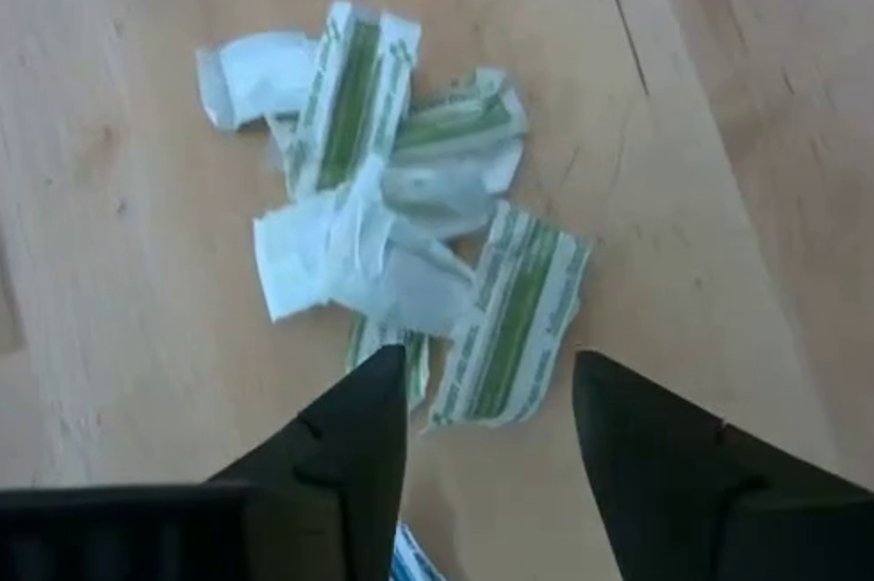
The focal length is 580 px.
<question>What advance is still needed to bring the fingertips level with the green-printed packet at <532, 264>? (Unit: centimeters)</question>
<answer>2.1 centimeters.</answer>
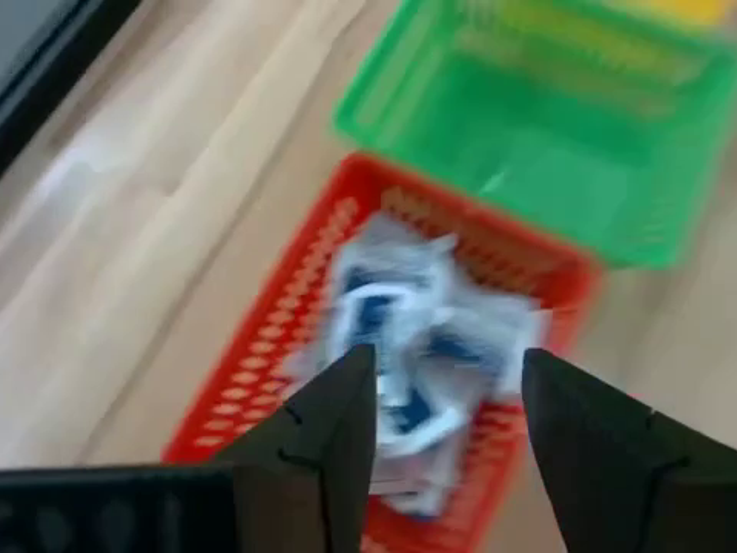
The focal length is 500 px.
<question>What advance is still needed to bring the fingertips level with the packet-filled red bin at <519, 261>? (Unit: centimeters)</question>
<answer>10.7 centimeters.</answer>
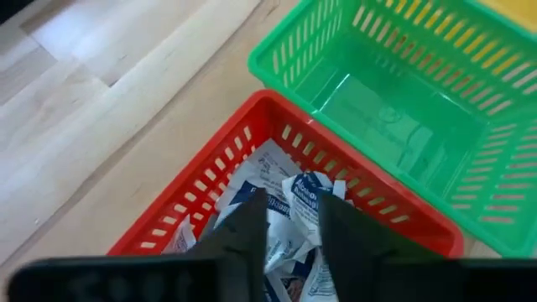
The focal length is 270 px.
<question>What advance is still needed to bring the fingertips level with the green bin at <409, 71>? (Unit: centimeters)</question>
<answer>10.9 centimeters.</answer>
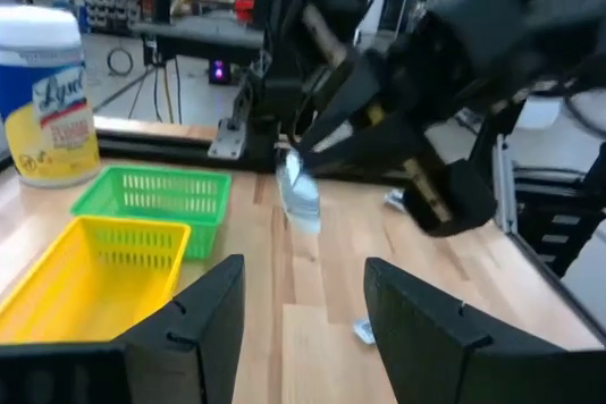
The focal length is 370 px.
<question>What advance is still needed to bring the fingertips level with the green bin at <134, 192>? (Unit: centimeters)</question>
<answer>34.8 centimeters.</answer>
